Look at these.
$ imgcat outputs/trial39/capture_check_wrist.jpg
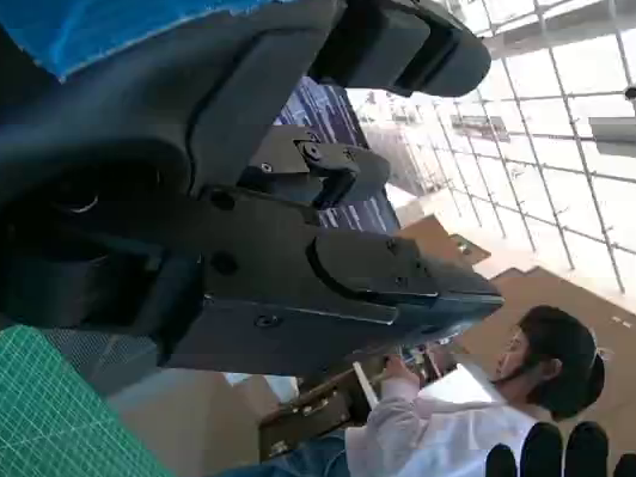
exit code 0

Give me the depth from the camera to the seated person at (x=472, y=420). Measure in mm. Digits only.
831
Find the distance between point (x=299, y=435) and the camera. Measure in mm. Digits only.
2660
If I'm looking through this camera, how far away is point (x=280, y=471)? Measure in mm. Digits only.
1001
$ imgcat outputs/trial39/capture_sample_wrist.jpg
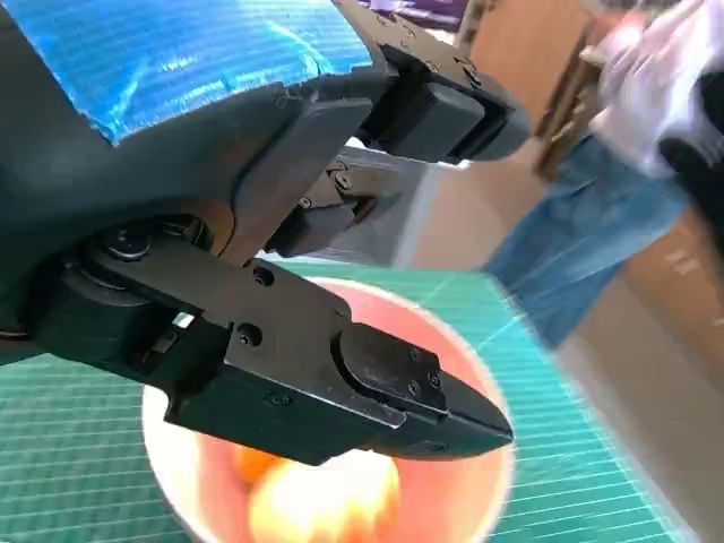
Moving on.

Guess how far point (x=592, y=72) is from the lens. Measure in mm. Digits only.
2410
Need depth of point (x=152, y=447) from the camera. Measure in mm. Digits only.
183
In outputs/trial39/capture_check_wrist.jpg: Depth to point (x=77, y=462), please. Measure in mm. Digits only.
382
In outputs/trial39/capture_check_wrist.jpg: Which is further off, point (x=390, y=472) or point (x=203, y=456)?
point (x=203, y=456)
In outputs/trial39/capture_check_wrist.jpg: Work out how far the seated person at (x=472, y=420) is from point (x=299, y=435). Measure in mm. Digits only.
2032
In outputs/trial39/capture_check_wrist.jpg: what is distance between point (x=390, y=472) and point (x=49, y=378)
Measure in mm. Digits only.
656
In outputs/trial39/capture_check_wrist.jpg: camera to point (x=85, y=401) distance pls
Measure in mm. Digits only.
434
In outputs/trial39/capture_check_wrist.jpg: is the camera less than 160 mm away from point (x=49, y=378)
nope
